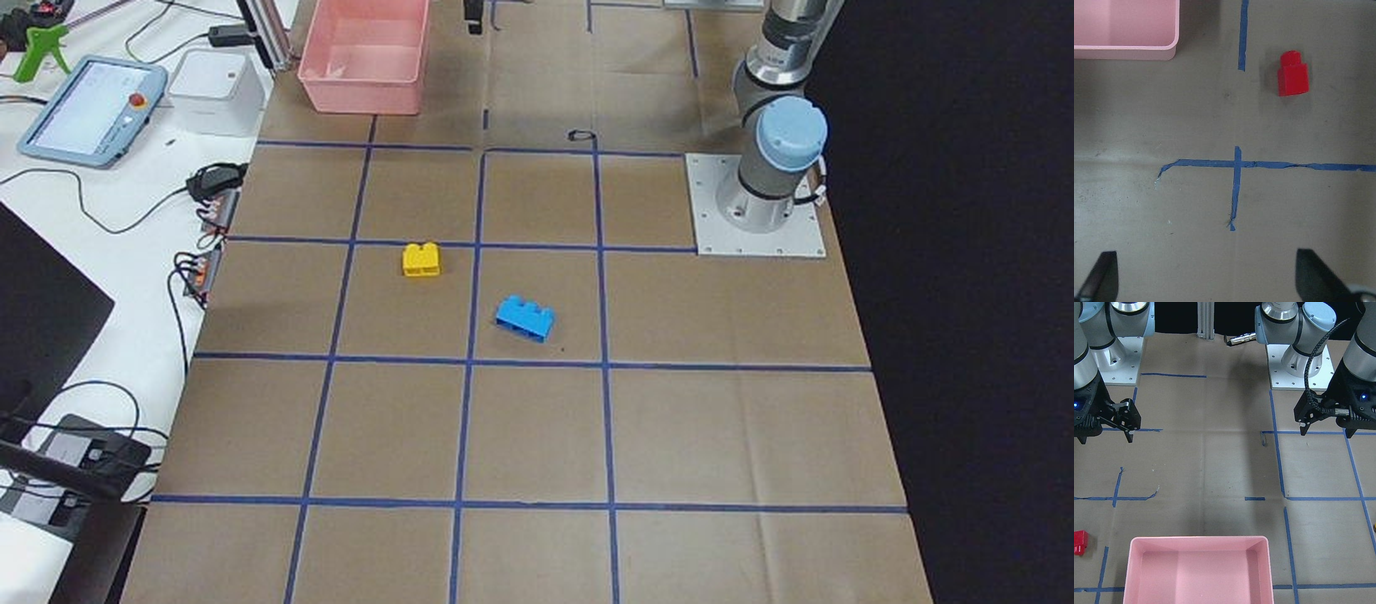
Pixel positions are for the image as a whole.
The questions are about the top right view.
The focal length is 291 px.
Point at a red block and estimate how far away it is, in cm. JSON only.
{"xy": [1293, 74], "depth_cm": 38.5}
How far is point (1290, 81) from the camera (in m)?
0.39
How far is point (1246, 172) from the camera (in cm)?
43.1
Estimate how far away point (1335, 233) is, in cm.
43.8
